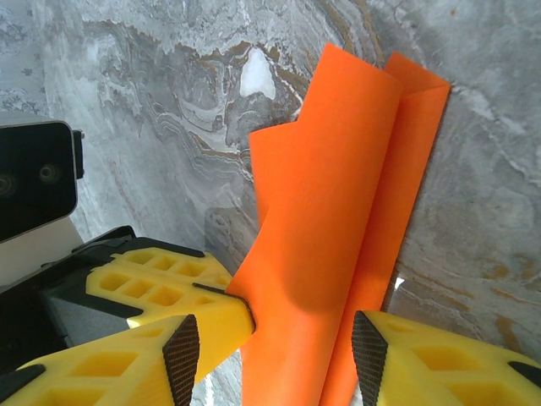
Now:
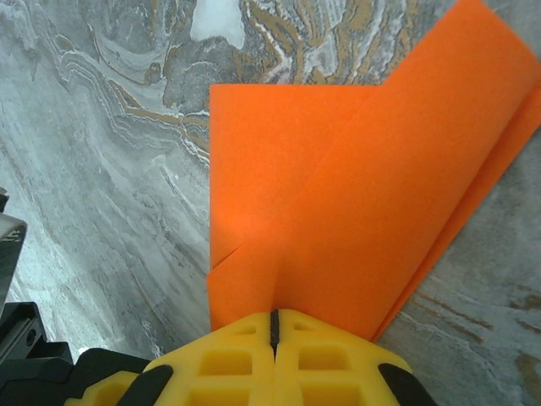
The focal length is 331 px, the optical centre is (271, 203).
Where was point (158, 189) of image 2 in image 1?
[227, 210]
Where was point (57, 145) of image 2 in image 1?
[157, 184]
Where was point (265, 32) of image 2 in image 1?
[288, 85]
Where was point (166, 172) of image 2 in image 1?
[232, 195]
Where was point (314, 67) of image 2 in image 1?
hidden
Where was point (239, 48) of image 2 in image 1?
[272, 99]
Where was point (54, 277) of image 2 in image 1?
hidden
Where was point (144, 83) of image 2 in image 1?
[212, 130]
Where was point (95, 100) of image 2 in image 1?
[181, 146]
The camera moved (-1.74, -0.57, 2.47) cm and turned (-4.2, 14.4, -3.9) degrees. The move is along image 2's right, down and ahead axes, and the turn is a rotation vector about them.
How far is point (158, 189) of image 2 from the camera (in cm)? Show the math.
In image 1: (227, 210)
Lens distortion: small
Corrected for the turn = (227, 210) rotated by (4.2, -14.4, 3.9) degrees = (138, 179)
Disparity in x = 138 − 158 = -20 px
Pixels from centre = 138 − 271 = -133 px
Depth = (focal length × move right − pixels from centre × move ahead) ÷ disparity = (331 × (-1.74) − (-133) × 2.47) ÷ (-20) = (-575.94 − (-328.51)) ÷ (-20) = -247.43 ÷ (-20) = 12.4 cm
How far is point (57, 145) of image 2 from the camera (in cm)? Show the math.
In image 1: (157, 184)
Lens distortion: small
Corrected for the turn = (157, 184) rotated by (4.2, -14.4, 3.9) degrees = (54, 143)
Disparity in x = 54 − 57 = -3 px, too small to triangulate
Depth by eye ≈ 16.6 cm
